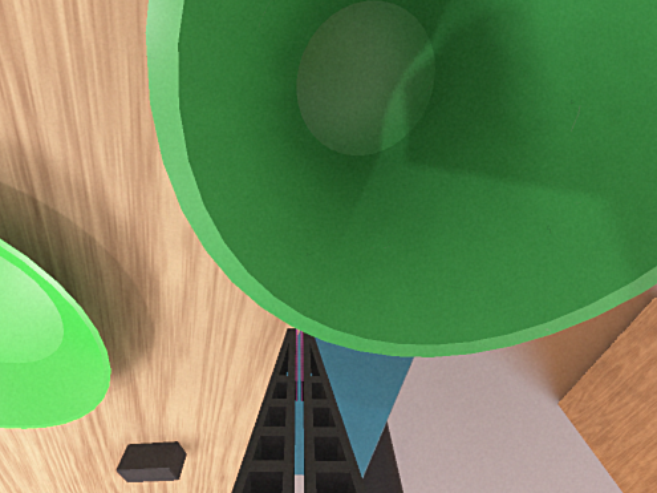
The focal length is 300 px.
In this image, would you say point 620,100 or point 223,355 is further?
point 223,355

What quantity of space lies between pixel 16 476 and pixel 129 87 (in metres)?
0.350

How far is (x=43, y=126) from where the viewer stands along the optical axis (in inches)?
3.81

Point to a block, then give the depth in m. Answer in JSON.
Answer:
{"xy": [151, 461], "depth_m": 0.199}

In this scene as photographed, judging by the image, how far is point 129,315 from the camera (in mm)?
145

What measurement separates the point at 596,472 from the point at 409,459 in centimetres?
93.7

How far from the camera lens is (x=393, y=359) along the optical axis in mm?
174

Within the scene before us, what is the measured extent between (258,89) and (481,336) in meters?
0.058

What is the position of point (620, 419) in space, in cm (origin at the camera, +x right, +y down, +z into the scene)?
(93.8, 56.4, 111.5)

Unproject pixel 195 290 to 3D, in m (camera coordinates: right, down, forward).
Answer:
(-0.065, 0.021, 0.140)

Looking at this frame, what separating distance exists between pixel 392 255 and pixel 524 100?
4.2 cm

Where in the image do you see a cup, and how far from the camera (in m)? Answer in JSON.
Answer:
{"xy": [439, 120], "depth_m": 0.094}

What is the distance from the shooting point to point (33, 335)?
143 millimetres

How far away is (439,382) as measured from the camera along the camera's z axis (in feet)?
4.053

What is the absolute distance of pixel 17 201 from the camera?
4.32 inches

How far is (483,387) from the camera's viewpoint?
126.5 cm

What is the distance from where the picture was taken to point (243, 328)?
15.5 cm
